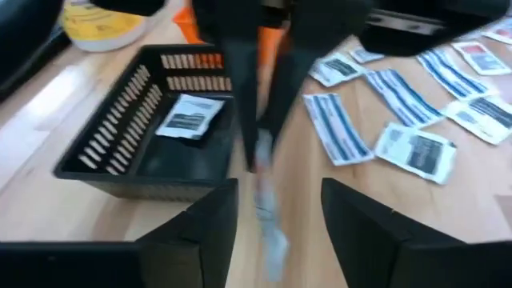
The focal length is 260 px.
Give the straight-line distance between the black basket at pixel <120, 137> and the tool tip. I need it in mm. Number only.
173
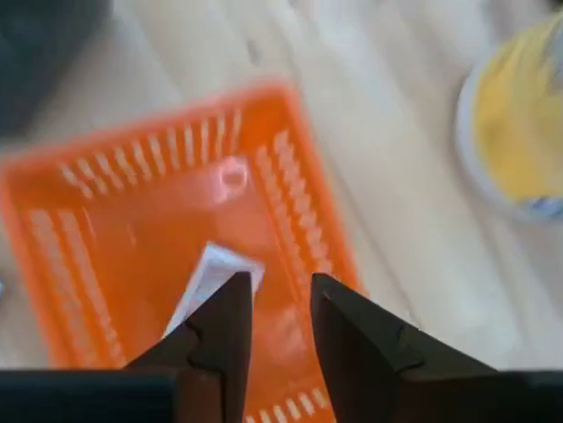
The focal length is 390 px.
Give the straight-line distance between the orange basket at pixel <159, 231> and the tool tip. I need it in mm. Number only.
100
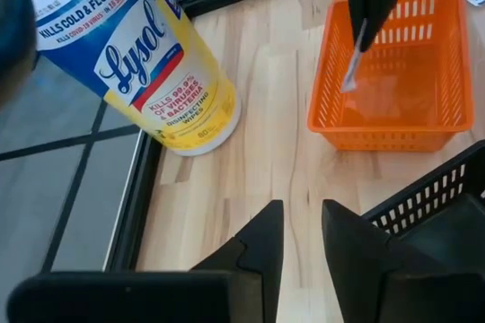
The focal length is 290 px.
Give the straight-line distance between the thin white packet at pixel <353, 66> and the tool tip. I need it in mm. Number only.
182
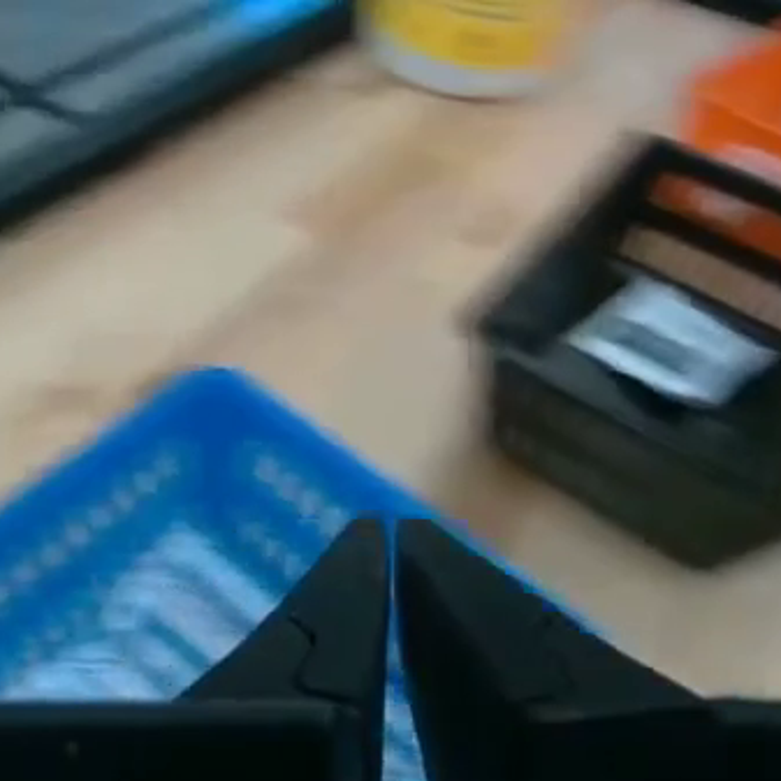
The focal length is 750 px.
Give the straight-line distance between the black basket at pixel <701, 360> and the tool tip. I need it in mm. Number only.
221
